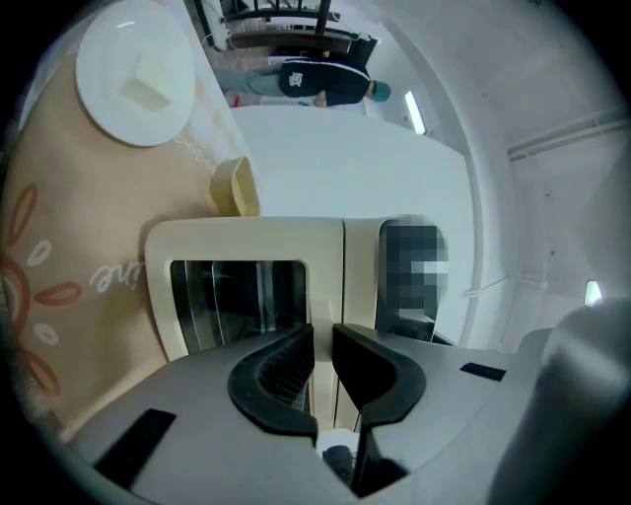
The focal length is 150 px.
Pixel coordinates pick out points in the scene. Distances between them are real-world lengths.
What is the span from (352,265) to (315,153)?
673 millimetres

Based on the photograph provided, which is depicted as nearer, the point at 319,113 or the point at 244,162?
the point at 244,162

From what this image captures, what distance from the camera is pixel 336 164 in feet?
2.050

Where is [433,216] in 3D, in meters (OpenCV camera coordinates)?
(0.637, -0.189, 0.700)

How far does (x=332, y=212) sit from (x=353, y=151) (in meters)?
0.333

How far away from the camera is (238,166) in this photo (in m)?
0.215

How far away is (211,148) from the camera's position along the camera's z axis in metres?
0.189

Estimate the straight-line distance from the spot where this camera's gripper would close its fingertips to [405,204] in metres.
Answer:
0.765

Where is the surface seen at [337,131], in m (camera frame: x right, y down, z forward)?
(0.093, -0.590, 0.620)

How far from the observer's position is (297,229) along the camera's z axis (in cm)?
11.6

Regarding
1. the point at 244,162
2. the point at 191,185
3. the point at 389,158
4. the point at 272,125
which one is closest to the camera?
the point at 191,185

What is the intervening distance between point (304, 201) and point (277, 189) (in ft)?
0.409

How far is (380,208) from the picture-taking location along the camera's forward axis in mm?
657

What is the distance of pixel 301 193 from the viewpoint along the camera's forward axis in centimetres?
60.8

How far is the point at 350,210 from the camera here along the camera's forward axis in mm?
640

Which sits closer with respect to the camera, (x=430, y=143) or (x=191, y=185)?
(x=191, y=185)

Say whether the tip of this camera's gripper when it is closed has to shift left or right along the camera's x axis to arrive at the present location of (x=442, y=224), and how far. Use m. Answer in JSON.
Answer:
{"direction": "right", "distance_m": 0.703}

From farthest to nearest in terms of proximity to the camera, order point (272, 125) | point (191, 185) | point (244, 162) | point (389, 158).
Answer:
point (389, 158)
point (272, 125)
point (244, 162)
point (191, 185)

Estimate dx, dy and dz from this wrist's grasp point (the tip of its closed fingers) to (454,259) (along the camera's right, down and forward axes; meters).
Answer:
(0.823, 0.005, 0.621)

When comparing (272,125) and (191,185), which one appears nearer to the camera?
(191,185)

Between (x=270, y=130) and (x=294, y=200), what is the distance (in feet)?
1.248

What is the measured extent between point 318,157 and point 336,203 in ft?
0.766

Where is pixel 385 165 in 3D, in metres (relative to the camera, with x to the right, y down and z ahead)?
(0.333, -0.431, 0.656)

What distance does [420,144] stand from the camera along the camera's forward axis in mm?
686

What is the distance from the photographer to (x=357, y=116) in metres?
0.632

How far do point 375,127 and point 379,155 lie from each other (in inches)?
7.30
